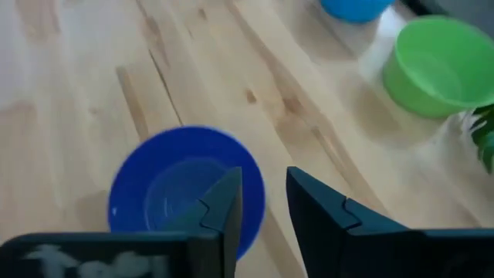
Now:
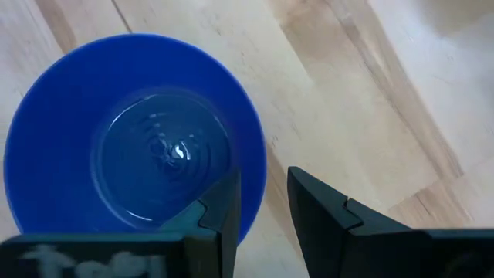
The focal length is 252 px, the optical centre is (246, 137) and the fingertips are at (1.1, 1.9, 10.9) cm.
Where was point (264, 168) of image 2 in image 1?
[263, 207]
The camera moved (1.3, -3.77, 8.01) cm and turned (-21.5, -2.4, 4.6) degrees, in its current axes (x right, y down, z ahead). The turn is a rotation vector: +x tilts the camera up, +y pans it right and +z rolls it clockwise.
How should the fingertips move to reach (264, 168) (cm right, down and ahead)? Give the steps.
In image 1: (263, 207)
Lens distortion: small
With the camera's turn undone = (263, 207) rotated by (21.5, 2.4, -4.6) degrees = (275, 109)
Parallax in y = 109 − 168 = -59 px
Pixels from centre = 109 − 137 = -28 px
Depth = (focal length × move down − pixels from centre × move ahead) / parallax = (252 × (-3.77) − (-28) × 8.01) / (-59) = (-950.04 − (-224.28)) / (-59) = -725.76 / (-59) = 12.3 cm
Right of the camera = (x − centre x) × depth / focal length = (264 − 246) × 12.3 / 252 = 0.9 cm
Down from the camera = (y − centre y) × depth / focal length = (168 − 137) × 12.3 / 252 = 1.5 cm
From the fingertips = (right, down, depth) − fingertips = (0.9, 1.5, 12.3) − (1.1, 1.9, 10.9) = (-0.2, -0.4, 1.4) cm
Between the fingers? maybe
